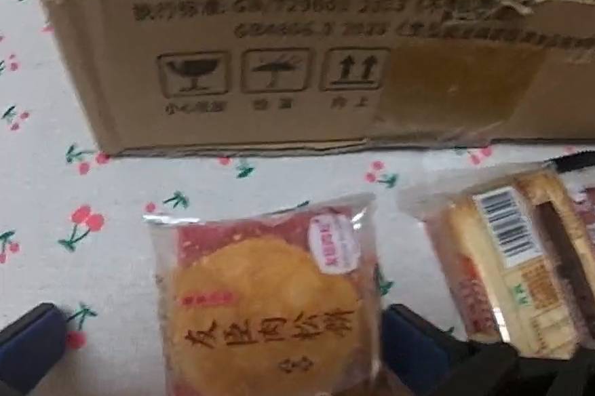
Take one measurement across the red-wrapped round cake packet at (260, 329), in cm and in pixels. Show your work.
Real size ≈ 6.0 cm
Endpoints: (163, 341), (379, 316)
Size in the image = √((379 - 163)² + (341 - 316)²) = 217 px
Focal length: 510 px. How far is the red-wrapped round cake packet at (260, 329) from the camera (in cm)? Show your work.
Distance = focal length · real size / size in the image = 510 · 6.0 / 217 = 14.1 cm
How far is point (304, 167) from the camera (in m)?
0.18
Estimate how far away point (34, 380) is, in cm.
11.6
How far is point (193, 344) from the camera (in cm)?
12.8
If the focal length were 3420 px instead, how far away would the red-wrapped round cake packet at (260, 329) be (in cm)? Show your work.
Distance = focal length · real size / size in the image = 3420 · 6.0 / 217 = 94.6 cm
